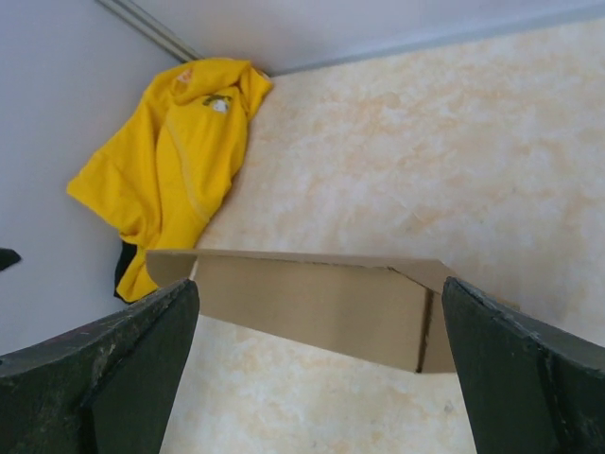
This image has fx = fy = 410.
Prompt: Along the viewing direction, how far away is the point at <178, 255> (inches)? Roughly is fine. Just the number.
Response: 16

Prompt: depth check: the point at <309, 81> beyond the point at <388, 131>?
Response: yes

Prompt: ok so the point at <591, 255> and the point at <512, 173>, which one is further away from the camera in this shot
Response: point at <512, 173>

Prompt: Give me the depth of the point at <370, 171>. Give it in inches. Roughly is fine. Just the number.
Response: 22

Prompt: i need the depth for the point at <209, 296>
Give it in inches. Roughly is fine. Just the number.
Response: 15

